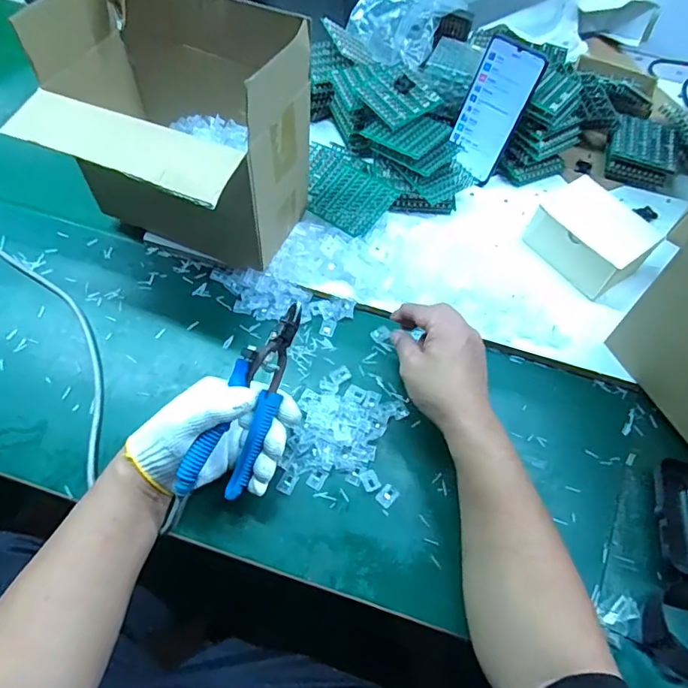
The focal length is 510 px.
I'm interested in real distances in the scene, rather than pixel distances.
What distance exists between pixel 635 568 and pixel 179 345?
0.512 metres

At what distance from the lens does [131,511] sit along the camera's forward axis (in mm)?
440

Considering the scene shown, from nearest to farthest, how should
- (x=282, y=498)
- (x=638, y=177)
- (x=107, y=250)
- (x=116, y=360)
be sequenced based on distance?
(x=282, y=498) → (x=116, y=360) → (x=107, y=250) → (x=638, y=177)

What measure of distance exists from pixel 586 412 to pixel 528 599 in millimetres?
237

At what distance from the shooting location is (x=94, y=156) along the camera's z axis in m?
0.459

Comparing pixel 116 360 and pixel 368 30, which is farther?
pixel 368 30

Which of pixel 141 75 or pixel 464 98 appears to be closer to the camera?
pixel 141 75

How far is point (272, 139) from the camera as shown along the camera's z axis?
497 millimetres

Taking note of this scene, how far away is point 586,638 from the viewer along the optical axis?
384 mm

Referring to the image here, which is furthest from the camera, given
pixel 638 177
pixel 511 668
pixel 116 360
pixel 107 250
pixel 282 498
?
pixel 638 177

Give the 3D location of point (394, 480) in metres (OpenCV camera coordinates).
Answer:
(0.051, 0.136, 0.511)

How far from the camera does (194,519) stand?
490 mm

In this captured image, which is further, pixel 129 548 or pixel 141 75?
pixel 141 75

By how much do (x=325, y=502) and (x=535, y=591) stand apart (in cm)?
19.9

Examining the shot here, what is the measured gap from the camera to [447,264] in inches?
23.25

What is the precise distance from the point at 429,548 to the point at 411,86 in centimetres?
54.8

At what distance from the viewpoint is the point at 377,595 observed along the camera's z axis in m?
0.465

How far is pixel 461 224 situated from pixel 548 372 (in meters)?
0.219

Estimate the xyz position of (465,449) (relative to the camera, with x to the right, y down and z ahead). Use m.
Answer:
(0.105, 0.092, 0.445)

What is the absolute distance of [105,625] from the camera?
41.8 cm

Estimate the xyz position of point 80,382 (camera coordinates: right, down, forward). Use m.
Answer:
(-0.281, 0.041, 0.547)

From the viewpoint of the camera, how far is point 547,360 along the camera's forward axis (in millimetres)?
581

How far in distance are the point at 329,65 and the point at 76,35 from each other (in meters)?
0.328
